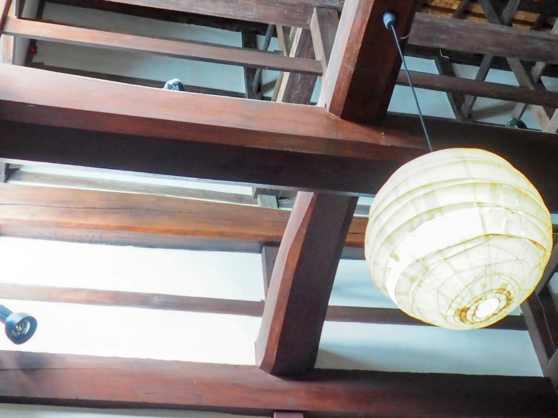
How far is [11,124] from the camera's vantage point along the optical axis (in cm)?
321

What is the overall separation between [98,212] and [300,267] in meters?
1.44

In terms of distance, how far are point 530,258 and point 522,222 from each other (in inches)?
4.3

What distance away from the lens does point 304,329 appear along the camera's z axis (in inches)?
175

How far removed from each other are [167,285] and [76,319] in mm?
572

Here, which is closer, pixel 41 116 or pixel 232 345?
pixel 41 116

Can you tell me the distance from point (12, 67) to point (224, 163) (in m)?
0.93

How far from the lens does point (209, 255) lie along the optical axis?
519 cm

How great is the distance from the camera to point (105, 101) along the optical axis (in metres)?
3.35

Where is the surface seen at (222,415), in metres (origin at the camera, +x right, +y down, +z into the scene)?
(-0.28, 1.06, 4.42)

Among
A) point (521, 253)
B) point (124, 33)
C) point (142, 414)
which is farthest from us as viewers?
point (124, 33)

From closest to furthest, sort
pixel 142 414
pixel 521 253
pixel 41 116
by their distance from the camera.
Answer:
pixel 521 253 < pixel 41 116 < pixel 142 414

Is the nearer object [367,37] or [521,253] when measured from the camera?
[521,253]

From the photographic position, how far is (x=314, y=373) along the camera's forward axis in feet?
15.2

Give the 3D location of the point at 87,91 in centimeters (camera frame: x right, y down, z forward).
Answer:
(-77, -48, 339)

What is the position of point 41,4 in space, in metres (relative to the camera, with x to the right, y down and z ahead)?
(-2.09, -1.83, 7.38)

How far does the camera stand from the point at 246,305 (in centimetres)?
495

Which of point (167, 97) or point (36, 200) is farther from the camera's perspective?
point (36, 200)

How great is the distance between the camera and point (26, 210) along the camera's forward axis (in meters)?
4.89

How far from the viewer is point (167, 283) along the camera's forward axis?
16.3ft

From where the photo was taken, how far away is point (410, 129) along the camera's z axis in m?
3.58

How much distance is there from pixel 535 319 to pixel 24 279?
122 inches

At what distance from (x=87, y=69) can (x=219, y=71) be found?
4.05 feet
